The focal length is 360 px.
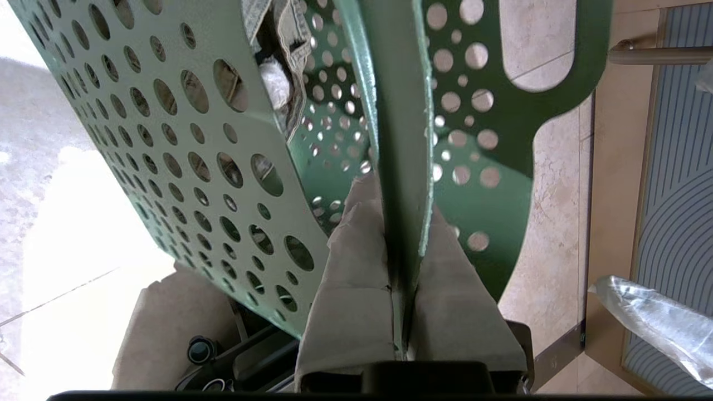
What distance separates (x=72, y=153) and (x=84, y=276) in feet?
0.552

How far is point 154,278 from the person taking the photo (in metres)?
0.530

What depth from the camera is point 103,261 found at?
492 millimetres

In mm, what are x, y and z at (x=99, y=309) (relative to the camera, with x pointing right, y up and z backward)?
(-359, -149, -505)

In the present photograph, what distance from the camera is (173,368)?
22.64 inches

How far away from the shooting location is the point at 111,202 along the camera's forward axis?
47.5 centimetres

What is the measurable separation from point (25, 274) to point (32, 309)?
50mm

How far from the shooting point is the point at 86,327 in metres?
0.502

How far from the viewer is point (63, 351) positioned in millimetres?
494

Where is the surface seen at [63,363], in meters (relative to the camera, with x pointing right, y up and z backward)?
(-0.405, -0.222, -0.498)

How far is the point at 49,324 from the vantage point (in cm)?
47.9

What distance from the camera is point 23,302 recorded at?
0.458 meters

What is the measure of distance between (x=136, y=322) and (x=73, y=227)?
164 mm

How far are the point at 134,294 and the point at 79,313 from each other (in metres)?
0.067

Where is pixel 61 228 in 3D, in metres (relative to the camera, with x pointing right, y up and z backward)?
(-0.375, -0.031, -0.458)

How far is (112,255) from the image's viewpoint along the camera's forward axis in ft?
1.623

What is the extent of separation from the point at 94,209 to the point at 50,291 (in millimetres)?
122

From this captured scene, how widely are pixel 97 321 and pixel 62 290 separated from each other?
6.4 cm
